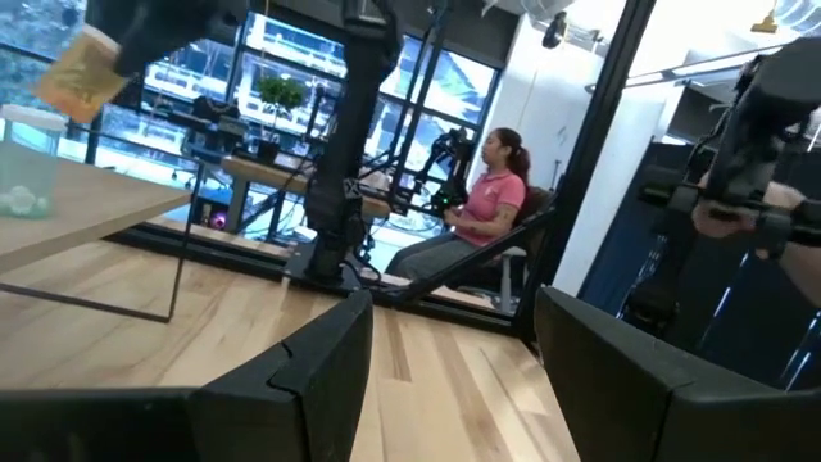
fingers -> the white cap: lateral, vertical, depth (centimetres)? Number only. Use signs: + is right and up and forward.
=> [-23.2, 4.0, 14.3]
